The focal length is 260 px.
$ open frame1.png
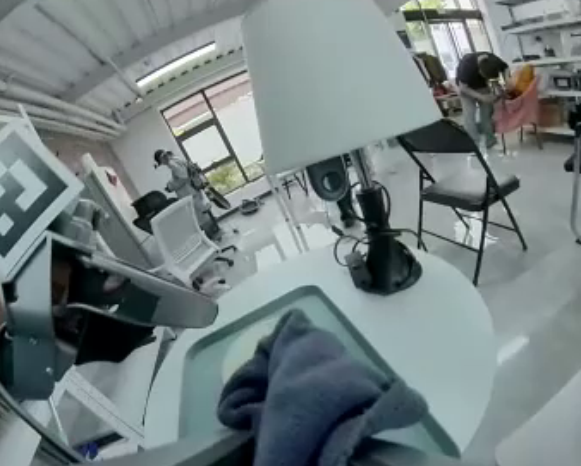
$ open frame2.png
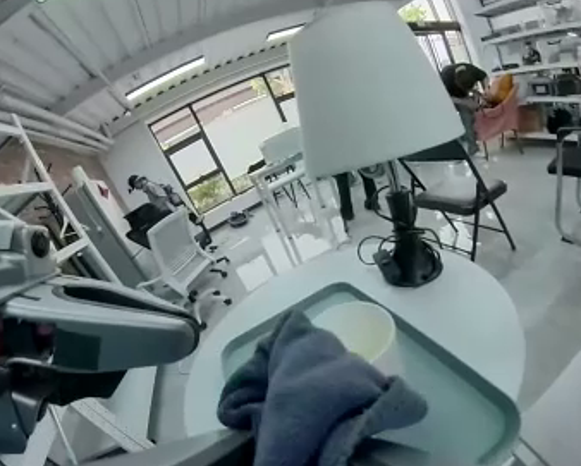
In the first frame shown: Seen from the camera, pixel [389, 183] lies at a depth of 313 centimetres.
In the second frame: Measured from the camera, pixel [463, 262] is 38 centimetres away.
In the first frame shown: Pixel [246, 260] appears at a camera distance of 274 centimetres.
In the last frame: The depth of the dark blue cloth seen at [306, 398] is 8 centimetres.
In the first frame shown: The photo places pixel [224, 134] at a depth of 448 centimetres.
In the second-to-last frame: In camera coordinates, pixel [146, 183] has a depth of 424 centimetres.
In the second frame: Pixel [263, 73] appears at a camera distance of 474 centimetres.
